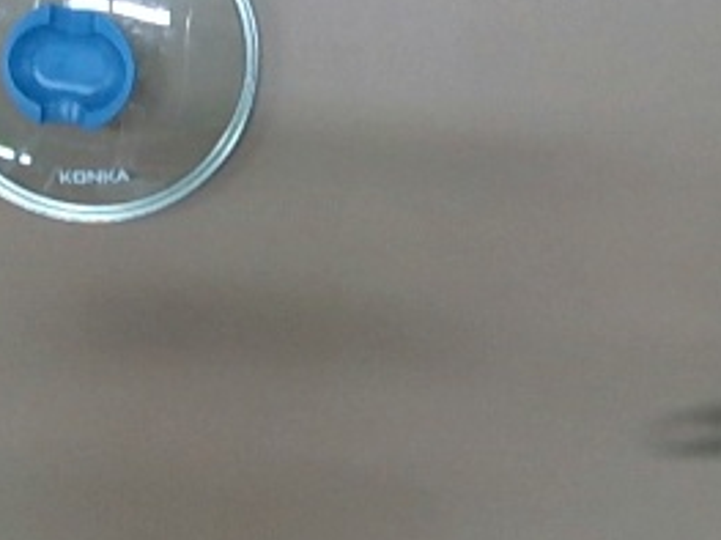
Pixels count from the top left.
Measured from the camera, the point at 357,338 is 586 millimeters away.
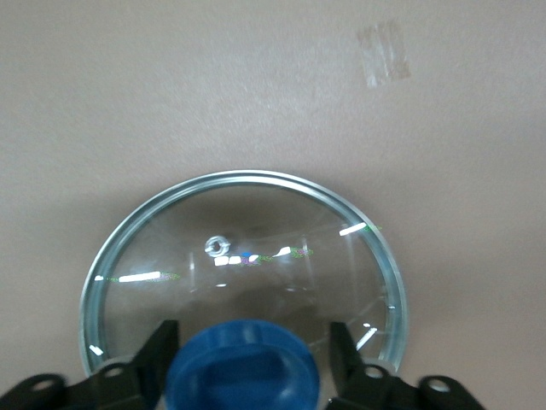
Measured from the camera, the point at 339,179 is 174 millimeters away.
